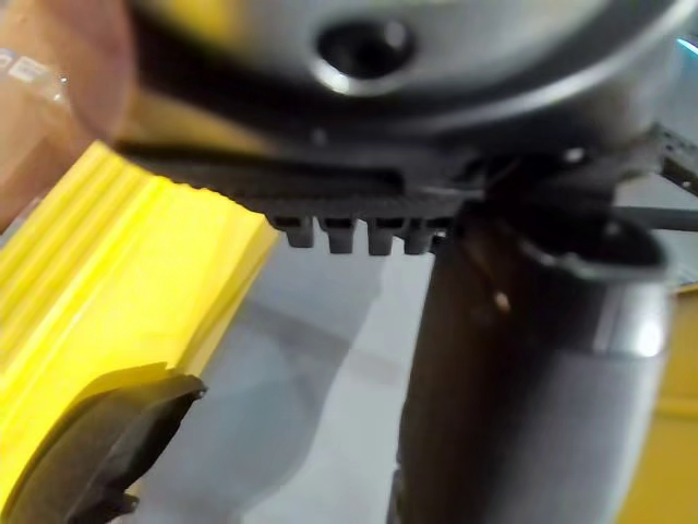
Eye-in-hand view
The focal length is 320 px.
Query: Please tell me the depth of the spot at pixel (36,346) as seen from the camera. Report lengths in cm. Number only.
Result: 18.0
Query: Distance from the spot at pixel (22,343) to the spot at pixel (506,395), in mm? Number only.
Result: 245
